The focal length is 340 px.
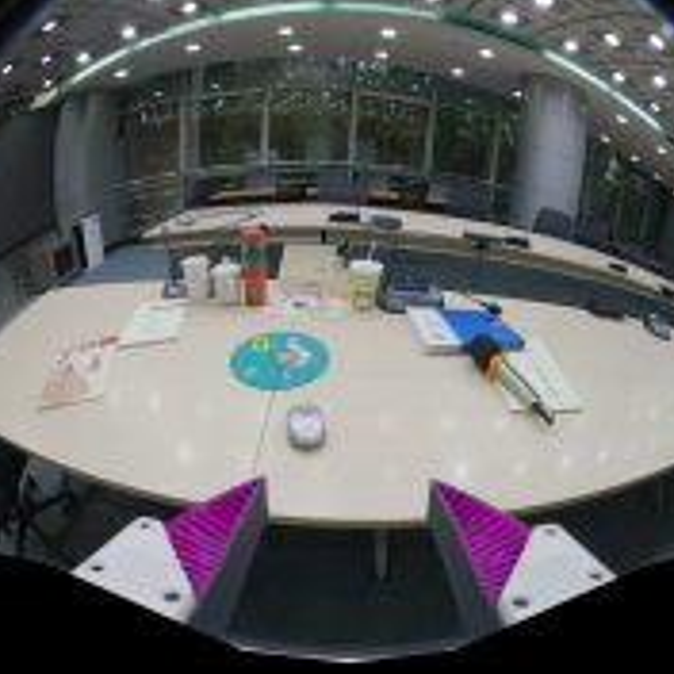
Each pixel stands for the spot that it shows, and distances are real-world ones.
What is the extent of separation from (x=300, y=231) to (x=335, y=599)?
6.369ft

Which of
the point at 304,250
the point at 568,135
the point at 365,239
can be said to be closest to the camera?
the point at 304,250

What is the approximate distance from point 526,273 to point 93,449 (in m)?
4.675

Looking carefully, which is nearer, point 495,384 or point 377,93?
point 495,384

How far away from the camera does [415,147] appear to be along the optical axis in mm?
4816

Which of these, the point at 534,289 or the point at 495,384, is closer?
the point at 495,384

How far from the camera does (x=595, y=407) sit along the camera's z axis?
2.008 ft

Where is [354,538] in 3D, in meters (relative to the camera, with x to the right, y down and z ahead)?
(0.066, 0.832, 1.214)

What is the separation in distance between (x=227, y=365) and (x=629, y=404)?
1.037 meters

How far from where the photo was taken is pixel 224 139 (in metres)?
4.501

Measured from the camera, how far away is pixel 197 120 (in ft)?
13.897

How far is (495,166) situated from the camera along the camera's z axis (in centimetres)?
489.2

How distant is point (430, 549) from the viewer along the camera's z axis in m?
1.154

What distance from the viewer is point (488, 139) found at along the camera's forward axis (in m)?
4.654

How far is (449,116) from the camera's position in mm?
4496

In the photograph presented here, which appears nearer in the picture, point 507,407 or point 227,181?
point 507,407

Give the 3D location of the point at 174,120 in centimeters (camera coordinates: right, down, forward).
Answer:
(-264.4, -354.2, 404.2)

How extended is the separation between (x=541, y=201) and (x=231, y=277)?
4.176 m

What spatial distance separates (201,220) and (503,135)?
17.354 ft

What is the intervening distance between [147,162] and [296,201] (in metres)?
3.402

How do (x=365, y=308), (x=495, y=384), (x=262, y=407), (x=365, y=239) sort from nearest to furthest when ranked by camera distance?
1. (x=262, y=407)
2. (x=495, y=384)
3. (x=365, y=308)
4. (x=365, y=239)

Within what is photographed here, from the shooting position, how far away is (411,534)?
4.021 feet

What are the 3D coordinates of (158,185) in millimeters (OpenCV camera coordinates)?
(-2953, -2549, 4556)
